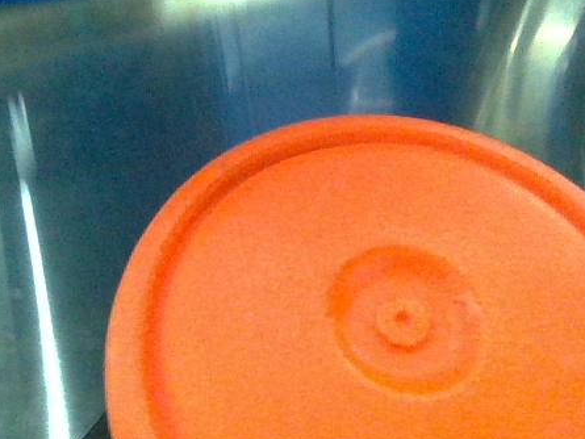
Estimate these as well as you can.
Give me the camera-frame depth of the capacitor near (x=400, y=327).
2.7 in.
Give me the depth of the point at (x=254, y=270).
2.6 in.
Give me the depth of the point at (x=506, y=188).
2.8 in.
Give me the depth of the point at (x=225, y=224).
2.6 in.
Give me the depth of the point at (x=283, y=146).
2.8 in.
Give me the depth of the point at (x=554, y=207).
2.8 in.
